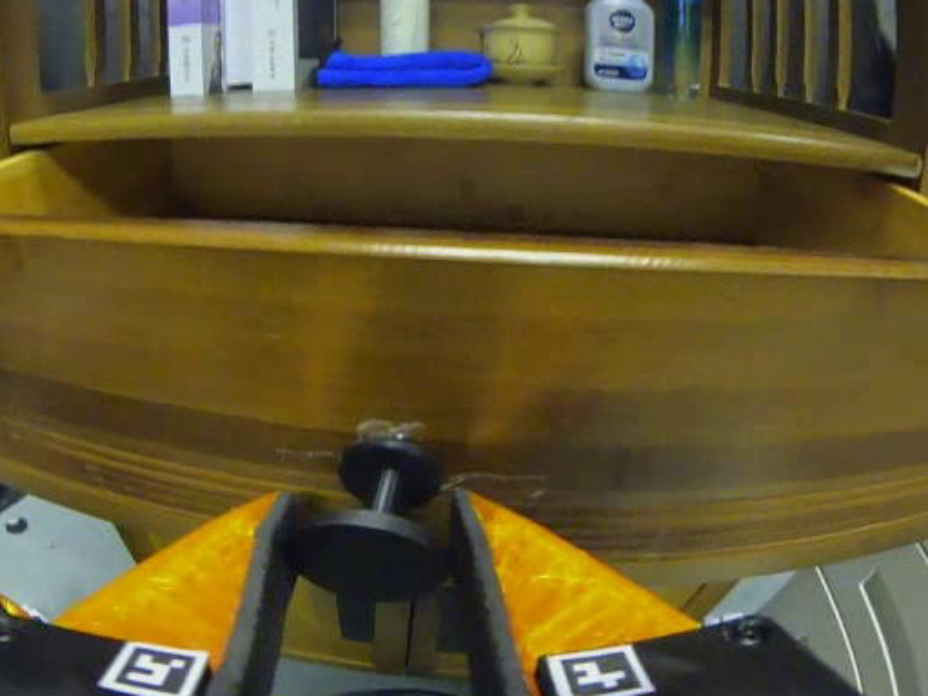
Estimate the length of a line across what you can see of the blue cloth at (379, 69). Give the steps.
Physical size ≈ 13.4 cm
Endpoints: (318, 70), (491, 68)
Size in pixels = sqrt((491 - 318)^2 + (70 - 68)^2) = 173 px
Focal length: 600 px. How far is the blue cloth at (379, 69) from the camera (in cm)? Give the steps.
Depth = focal length * physical size / size in pixels = 600 * 13.4 / 173 = 46.5 cm
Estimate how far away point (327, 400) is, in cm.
14.7
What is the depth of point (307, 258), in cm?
13.3
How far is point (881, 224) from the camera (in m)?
0.233
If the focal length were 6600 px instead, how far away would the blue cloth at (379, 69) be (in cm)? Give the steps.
Depth = focal length * physical size / size in pixels = 6600 * 13.4 / 173 = 511.2 cm
